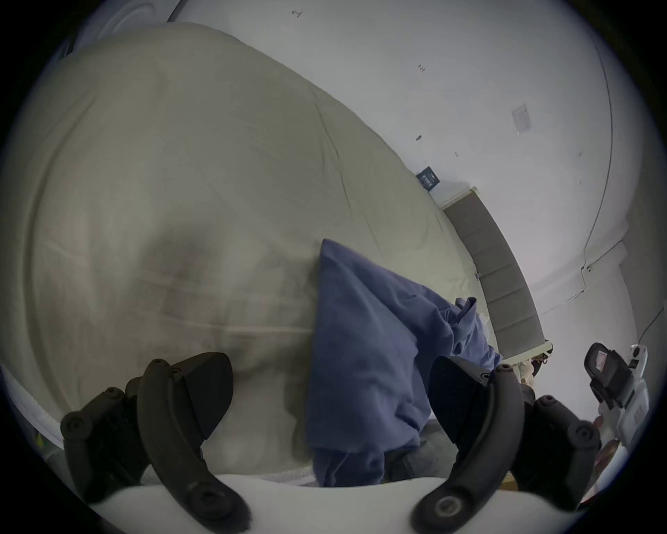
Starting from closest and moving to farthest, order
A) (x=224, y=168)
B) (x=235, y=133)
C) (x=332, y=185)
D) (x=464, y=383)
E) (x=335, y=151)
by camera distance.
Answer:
(x=464, y=383)
(x=224, y=168)
(x=235, y=133)
(x=332, y=185)
(x=335, y=151)

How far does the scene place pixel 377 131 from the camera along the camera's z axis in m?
0.925

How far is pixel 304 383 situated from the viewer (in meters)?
0.106

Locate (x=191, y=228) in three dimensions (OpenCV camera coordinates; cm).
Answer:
(-8.5, -2.3, 9.7)

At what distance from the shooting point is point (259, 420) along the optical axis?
78 mm

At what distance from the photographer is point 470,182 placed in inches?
46.68

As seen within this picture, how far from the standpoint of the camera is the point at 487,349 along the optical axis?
265 mm

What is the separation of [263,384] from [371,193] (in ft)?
1.072

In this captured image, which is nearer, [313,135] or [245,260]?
[245,260]

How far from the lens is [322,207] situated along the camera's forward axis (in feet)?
0.661

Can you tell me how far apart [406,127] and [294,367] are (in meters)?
1.247

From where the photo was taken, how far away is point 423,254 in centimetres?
39.8

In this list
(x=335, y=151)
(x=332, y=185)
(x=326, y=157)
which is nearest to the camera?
(x=332, y=185)

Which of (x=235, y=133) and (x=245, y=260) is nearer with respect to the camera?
(x=245, y=260)

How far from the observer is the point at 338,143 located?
34.3 cm

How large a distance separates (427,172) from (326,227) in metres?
1.308

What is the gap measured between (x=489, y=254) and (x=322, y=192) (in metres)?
1.202

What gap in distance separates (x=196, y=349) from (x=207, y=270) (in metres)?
0.044

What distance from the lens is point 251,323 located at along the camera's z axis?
10.2cm

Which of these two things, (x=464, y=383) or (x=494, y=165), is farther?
(x=494, y=165)

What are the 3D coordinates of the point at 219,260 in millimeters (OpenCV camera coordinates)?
(-67, -4, 104)

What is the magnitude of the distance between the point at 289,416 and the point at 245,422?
26 millimetres

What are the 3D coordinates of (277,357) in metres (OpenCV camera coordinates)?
(-0.033, 0.052, 0.104)
